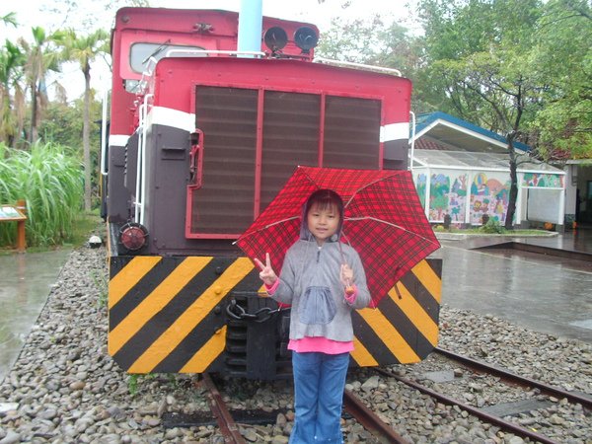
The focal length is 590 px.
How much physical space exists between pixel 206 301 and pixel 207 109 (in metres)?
1.27

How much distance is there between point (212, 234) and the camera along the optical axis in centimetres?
403

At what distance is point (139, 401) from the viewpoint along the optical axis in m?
4.02

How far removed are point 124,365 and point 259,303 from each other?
953mm

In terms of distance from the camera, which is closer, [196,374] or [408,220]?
[408,220]

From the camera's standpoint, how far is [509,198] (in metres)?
20.0

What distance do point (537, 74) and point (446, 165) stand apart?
4.75 meters

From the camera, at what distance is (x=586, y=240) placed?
18844mm

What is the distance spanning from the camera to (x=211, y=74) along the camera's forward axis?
395 centimetres

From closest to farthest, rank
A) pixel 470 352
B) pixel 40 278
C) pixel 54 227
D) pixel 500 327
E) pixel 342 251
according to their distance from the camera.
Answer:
pixel 342 251, pixel 470 352, pixel 500 327, pixel 40 278, pixel 54 227

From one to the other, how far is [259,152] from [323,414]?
71.7 inches

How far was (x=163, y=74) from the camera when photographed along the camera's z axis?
3889 millimetres

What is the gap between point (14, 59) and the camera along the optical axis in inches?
850

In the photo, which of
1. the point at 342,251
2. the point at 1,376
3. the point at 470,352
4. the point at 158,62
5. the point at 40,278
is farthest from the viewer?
the point at 40,278

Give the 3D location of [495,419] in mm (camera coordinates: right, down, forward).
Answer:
(1295, 1282, 3842)

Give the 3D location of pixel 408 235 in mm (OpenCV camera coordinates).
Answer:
(599, 71, 3141)

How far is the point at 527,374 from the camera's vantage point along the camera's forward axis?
5.09m

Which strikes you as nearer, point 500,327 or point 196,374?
point 196,374

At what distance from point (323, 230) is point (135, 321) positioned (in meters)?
1.49

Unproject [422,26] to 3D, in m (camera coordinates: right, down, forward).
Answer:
(6.43, -9.93, 30.06)

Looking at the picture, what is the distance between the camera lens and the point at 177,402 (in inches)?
156

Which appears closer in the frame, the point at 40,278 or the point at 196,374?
the point at 196,374

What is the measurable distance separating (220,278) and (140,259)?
1.69ft
